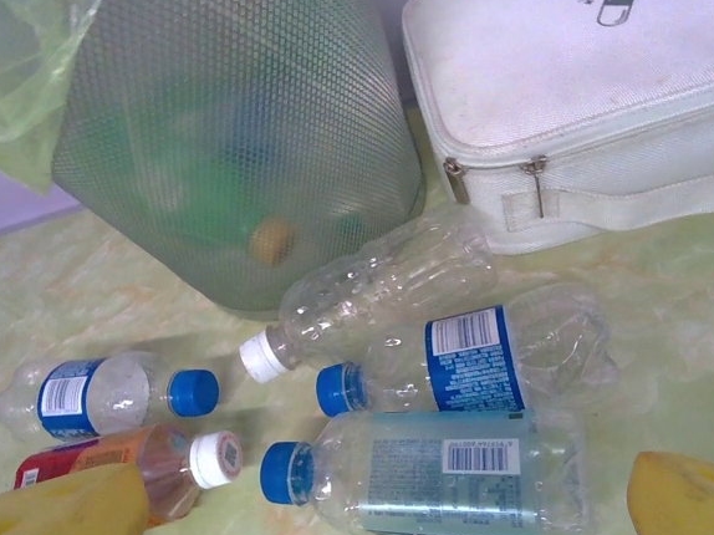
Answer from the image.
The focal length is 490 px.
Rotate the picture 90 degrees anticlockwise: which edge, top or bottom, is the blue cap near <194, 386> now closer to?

Bottom.

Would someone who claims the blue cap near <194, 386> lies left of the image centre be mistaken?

No.

